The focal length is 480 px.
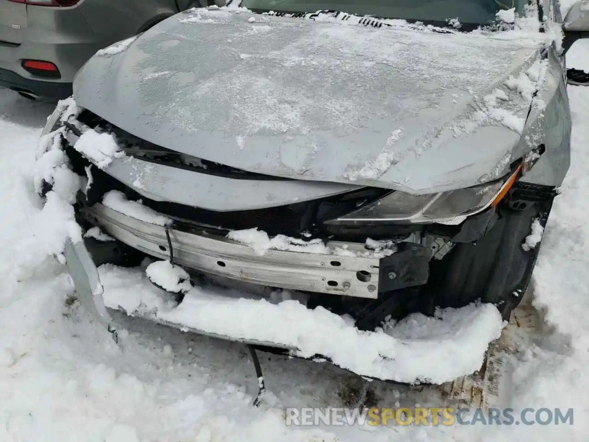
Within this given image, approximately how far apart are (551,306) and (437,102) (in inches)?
52.5

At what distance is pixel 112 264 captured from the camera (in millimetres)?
2240

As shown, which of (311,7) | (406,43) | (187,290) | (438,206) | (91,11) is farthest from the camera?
(91,11)

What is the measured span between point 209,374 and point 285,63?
141 centimetres

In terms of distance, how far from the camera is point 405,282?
174 cm

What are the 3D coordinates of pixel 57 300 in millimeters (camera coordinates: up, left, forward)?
(-397, 1179, 2410)

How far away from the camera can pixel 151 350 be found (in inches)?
87.3

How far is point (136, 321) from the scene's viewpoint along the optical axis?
2.37 meters

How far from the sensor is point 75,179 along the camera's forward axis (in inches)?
84.0

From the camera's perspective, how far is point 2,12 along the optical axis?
391 centimetres

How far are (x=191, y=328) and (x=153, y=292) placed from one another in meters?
0.27

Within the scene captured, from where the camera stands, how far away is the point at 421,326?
2.02m

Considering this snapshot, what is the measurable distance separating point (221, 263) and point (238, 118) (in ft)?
1.80

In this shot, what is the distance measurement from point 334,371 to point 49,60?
3462mm

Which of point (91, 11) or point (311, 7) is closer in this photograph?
point (311, 7)

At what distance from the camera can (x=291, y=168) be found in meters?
1.68

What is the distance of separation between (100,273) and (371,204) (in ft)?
4.10

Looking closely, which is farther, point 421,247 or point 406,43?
point 406,43

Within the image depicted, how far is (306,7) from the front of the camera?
2875 mm

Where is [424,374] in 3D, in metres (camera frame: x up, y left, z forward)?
(-0.55, -0.46, 1.74)

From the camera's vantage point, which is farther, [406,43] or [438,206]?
[406,43]

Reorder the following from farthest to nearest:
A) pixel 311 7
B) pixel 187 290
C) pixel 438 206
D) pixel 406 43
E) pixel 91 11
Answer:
pixel 91 11 > pixel 311 7 > pixel 406 43 > pixel 187 290 > pixel 438 206

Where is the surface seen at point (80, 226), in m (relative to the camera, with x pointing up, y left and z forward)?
(-0.02, 0.92, 2.08)
